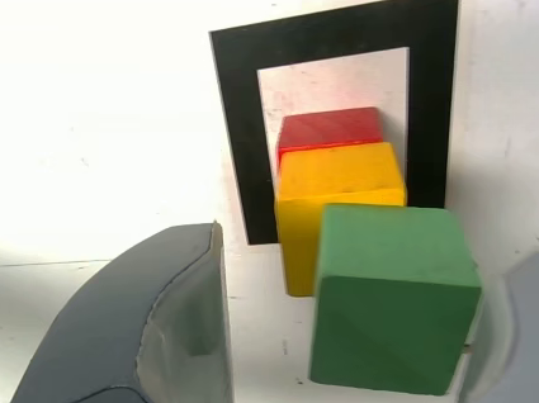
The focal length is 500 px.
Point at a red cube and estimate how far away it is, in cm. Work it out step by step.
Location: (349, 127)
Endpoints: (278, 142), (378, 117)
Size in the image = sqrt((378 - 278)^2 + (142 - 117)^2) = 103 px
True size: about 4.3 cm
Distance from the camera = focal length * true size / size in the image = 500 * 4.3 / 103 = 20.9 cm
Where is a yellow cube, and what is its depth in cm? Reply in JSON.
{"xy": [354, 172], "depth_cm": 16.6}
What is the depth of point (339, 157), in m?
0.18
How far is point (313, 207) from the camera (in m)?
0.16
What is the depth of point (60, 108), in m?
0.24
